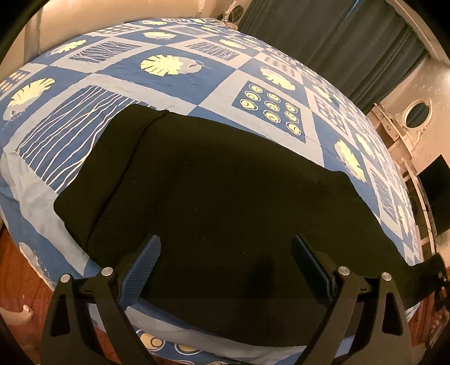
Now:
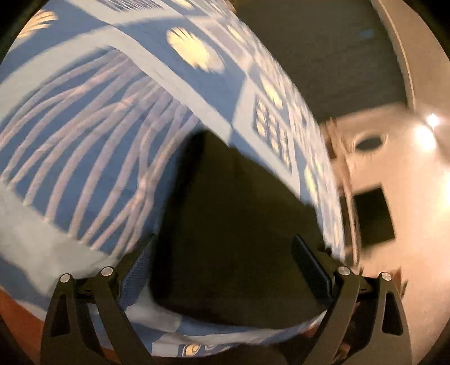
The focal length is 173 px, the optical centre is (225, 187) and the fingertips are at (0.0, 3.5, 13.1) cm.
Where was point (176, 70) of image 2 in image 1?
[142, 83]
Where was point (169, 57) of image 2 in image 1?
[137, 77]
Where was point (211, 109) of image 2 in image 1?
[175, 98]
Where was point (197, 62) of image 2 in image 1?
[167, 72]
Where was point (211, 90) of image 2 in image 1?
[180, 87]
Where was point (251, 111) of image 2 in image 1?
[235, 93]
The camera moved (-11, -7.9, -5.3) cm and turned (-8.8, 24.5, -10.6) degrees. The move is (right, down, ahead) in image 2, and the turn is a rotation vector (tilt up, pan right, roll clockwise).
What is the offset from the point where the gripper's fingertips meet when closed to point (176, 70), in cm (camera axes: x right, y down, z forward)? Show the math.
Same point in image 1: (142, 83)
Lens distortion: too large to triangulate
Estimated depth ≈ 17.4 cm
Right of the camera ≈ -6.1 cm
Down from the camera ≈ -14.7 cm
From the fingertips = (right, down, depth) - fingertips = (-6.1, -14.7, 17.4) - (0.0, 3.5, 13.1) = (-6.1, -18.2, 4.3) cm
Is that point where the fingertips would close? no
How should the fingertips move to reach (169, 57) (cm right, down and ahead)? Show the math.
Same point in image 1: (137, 77)
Lens distortion: too large to triangulate
Estimated depth ≈ 16.9 cm
Right of the camera ≈ -7.4 cm
Down from the camera ≈ -17.1 cm
From the fingertips = (right, down, depth) - fingertips = (-7.4, -17.1, 16.9) - (0.0, 3.5, 13.1) = (-7.4, -20.6, 3.8) cm
Is that point where the fingertips would close? no
